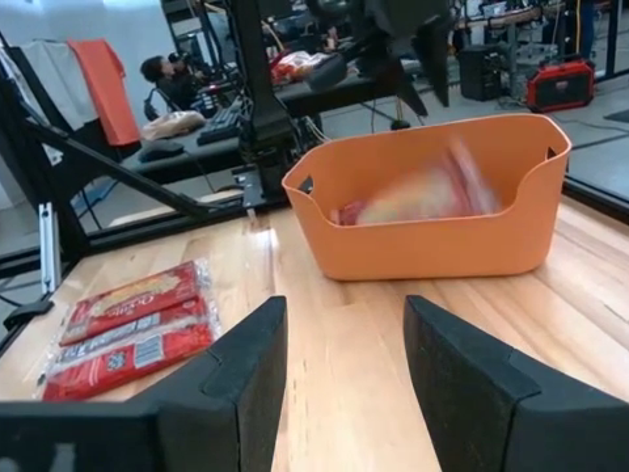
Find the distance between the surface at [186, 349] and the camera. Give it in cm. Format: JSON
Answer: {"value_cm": 40.9}
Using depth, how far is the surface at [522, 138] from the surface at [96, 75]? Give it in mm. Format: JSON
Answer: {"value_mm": 4134}
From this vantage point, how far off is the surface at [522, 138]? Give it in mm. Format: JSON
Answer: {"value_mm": 486}
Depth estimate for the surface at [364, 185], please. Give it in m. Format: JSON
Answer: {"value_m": 0.571}
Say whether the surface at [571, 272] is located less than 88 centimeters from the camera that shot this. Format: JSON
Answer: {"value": true}
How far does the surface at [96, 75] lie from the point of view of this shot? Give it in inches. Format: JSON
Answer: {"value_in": 147.1}
